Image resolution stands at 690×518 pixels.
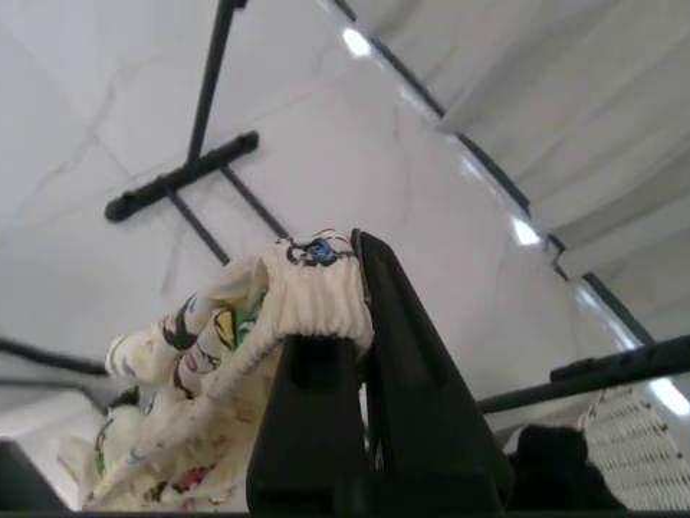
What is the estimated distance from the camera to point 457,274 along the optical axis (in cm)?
125.8

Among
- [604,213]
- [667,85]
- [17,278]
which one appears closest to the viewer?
[17,278]

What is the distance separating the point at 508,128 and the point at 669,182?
42.3cm

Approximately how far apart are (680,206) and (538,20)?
0.553 meters

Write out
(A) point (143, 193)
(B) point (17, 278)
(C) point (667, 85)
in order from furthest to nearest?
(C) point (667, 85)
(A) point (143, 193)
(B) point (17, 278)

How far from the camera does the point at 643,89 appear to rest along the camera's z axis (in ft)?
3.760

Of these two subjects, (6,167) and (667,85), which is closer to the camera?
(6,167)

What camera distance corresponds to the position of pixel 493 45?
1291 mm

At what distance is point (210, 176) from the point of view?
3.449ft

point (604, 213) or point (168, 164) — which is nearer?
point (168, 164)

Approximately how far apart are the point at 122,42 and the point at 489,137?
1.043 meters

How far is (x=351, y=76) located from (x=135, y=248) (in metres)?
0.826

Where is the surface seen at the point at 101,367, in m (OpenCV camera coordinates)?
(-0.430, 0.192, 0.785)

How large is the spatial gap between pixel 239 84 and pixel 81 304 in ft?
2.276

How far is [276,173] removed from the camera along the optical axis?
1.140 metres

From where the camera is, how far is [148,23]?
114.9 centimetres

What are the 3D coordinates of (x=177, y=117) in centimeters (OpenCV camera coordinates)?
(-40.0, -33.8, 107.9)

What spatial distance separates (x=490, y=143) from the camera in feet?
4.695

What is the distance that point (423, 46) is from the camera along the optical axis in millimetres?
1408

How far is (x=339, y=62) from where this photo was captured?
1.389 meters

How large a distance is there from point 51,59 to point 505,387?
132.4cm

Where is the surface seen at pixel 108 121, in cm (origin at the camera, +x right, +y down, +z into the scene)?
(-53.0, -30.8, 99.8)

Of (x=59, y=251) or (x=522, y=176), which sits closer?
(x=59, y=251)
